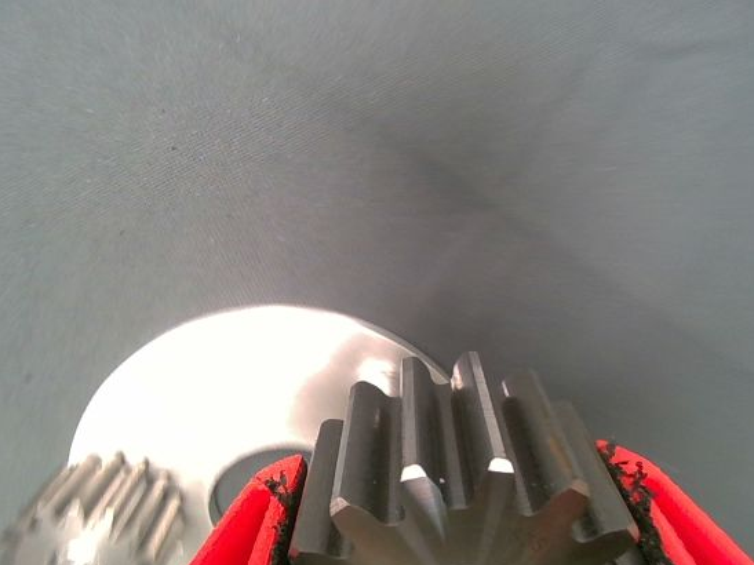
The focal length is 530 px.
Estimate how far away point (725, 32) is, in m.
0.141
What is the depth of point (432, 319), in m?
0.162
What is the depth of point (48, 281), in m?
0.149
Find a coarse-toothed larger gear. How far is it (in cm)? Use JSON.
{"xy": [467, 528], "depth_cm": 6.8}
